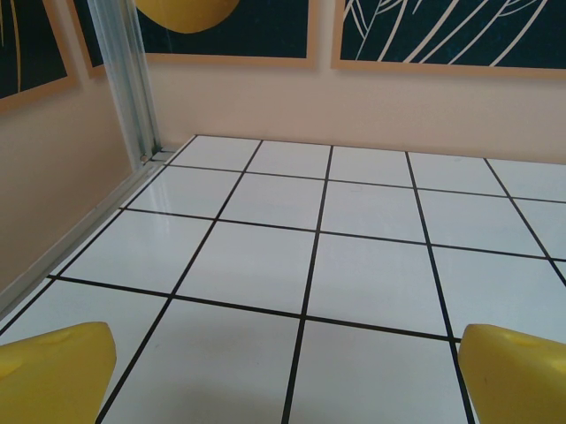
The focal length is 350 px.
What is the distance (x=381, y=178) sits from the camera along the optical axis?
0.412 m

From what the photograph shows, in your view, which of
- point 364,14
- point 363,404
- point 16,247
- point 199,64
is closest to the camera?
point 363,404

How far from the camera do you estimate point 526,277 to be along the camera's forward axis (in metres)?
0.278

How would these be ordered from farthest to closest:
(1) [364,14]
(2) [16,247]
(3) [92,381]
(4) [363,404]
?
1. (1) [364,14]
2. (2) [16,247]
3. (4) [363,404]
4. (3) [92,381]

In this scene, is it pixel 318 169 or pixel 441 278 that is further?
pixel 318 169

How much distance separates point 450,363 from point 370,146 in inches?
12.84

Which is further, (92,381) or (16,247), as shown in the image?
(16,247)

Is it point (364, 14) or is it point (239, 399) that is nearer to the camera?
point (239, 399)

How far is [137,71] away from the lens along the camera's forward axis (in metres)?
0.468

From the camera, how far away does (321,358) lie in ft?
0.723

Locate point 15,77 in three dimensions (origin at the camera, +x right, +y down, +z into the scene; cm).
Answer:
(-24.8, -12.8, 32.3)

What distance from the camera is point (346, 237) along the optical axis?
1.054 feet

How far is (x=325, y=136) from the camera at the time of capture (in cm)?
48.7

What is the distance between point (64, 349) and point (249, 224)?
26.4cm

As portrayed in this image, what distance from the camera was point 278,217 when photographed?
0.347m

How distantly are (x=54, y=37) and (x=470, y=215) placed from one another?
466 mm

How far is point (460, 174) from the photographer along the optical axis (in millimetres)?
419

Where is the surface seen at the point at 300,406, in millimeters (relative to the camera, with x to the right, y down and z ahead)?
(11, 109, 195)

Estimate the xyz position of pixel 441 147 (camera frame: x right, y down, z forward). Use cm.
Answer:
(21.5, -8.9, 46.7)

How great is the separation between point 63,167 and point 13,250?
0.105 m

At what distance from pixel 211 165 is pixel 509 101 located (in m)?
0.374

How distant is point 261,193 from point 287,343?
191 millimetres

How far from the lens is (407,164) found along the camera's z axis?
44.2cm
